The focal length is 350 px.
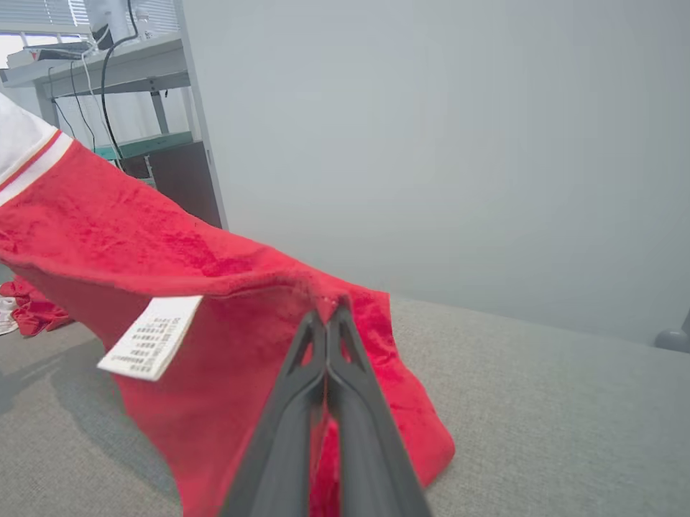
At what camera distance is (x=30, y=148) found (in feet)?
0.792

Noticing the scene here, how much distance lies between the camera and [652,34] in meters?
0.464

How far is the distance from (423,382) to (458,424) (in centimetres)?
4.7

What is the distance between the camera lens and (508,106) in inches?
22.22

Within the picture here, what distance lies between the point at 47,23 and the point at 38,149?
2.562 m

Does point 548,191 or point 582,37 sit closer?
point 582,37

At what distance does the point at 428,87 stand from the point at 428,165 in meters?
0.123

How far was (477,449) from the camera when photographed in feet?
0.754

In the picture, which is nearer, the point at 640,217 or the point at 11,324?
the point at 11,324

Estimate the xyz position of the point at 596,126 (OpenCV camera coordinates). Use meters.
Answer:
(0.349, -0.183, 0.525)

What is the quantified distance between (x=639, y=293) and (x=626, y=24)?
0.377 meters

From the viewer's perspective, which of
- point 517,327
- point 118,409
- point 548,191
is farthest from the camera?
point 548,191

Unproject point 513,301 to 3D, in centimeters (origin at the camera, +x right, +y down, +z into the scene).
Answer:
(30.8, 8.0, 66.7)

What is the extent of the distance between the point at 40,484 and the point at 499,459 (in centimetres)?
31.2

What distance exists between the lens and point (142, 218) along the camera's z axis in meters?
0.269

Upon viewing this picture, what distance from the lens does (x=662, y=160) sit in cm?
50.4

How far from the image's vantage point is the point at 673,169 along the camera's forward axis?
1.646 feet

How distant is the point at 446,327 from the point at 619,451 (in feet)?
0.574

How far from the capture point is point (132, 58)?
0.934 metres

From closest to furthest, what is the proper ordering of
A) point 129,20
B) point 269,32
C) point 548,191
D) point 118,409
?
1. point 118,409
2. point 548,191
3. point 269,32
4. point 129,20

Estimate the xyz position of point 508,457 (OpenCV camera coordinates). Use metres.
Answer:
(0.105, 0.129, 0.224)

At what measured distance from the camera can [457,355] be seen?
32.6 centimetres

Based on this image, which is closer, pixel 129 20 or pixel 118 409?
pixel 118 409
